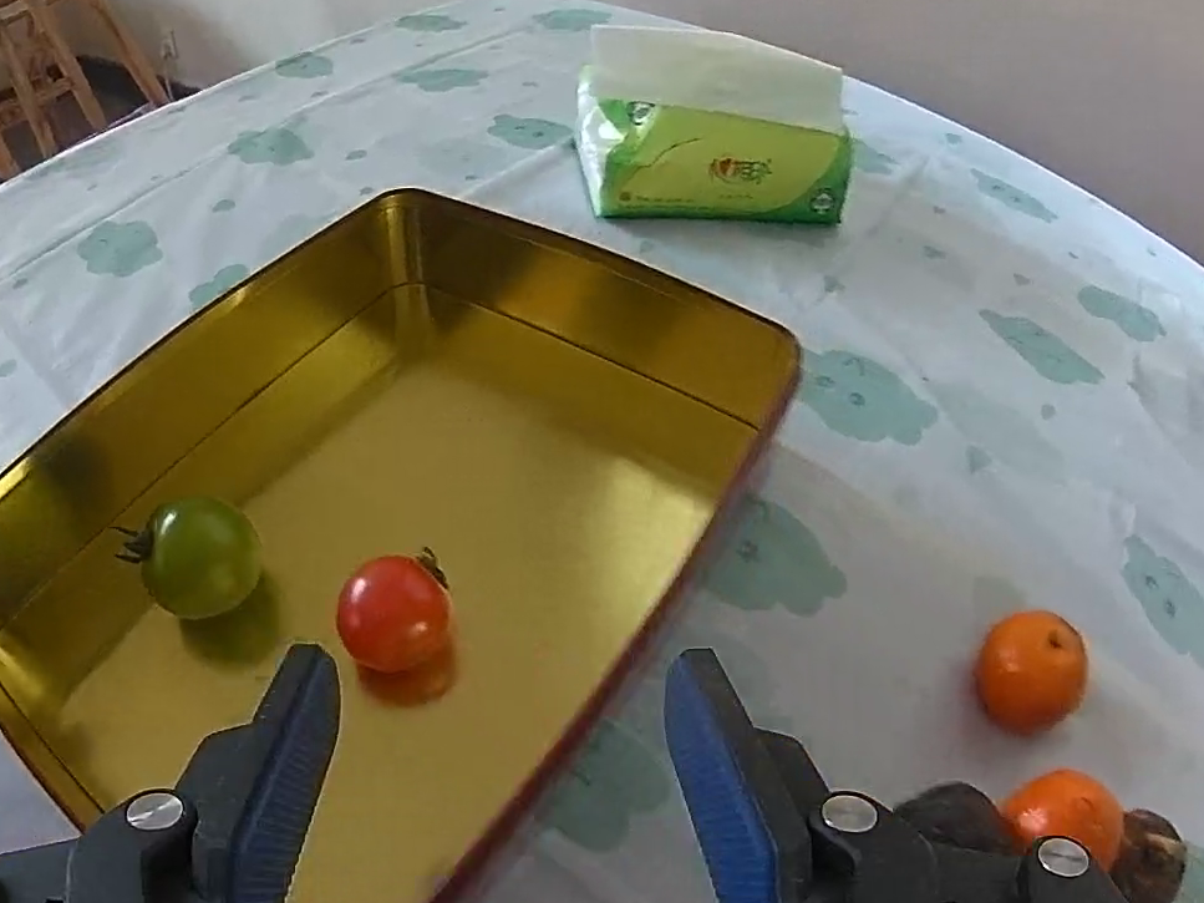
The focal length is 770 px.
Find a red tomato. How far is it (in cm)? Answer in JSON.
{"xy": [394, 612], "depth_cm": 19.6}
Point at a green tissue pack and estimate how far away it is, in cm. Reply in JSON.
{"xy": [691, 122], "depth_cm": 33.0}
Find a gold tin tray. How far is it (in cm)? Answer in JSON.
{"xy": [511, 399], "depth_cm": 28.2}
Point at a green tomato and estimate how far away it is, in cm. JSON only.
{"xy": [193, 551], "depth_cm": 20.3}
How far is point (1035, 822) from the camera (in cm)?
14.2
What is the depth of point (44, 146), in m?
1.129
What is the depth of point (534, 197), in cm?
38.1
